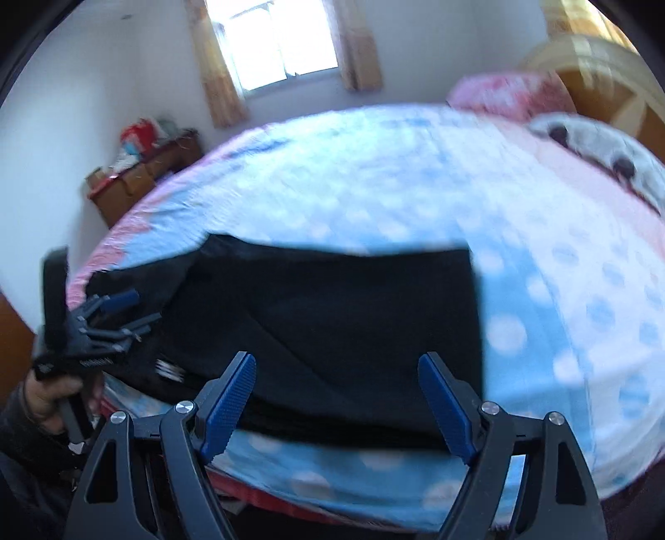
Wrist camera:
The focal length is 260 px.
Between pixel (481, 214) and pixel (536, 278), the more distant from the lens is pixel (481, 214).
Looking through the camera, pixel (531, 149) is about 0.44 meters away.
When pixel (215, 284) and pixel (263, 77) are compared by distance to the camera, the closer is pixel (215, 284).
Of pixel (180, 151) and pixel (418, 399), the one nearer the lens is pixel (418, 399).
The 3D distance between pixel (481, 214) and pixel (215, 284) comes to 0.33 meters.
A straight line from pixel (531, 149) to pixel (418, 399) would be 0.69 meters long.
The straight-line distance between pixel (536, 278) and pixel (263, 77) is 2.68 meters.
